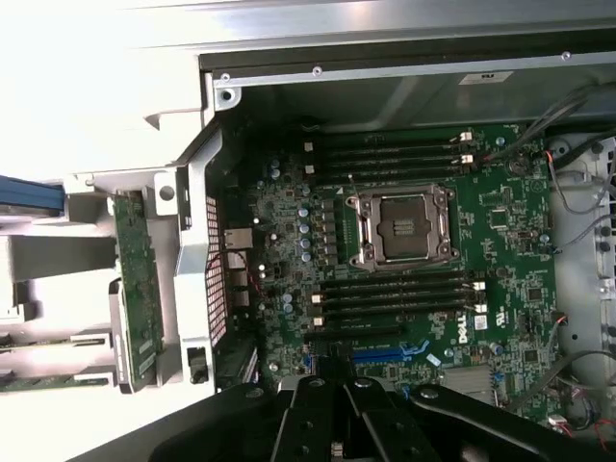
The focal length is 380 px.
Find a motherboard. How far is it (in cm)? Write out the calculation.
Location: (398, 252)
Endpoints: (230, 277), (552, 263)
Size in the image = √((552 − 230)² + (277 − 263)²) = 322 px
Actual size ≈ 30.3 cm
Depth = focal length × actual size / size in the image = 380 × 30.3 / 322 = 35.8 cm
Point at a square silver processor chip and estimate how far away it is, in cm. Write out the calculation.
Location: (402, 221)
Endpoints: (358, 231), (448, 224)
Size in the image = √((448 − 358)² + (231 − 224)²) = 90 px
Actual size ≈ 8.4 cm
Depth = focal length × actual size / size in the image = 380 × 8.4 / 90 = 35.5 cm
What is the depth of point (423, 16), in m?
0.198
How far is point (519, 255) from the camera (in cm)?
35.8
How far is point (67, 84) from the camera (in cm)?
20.8
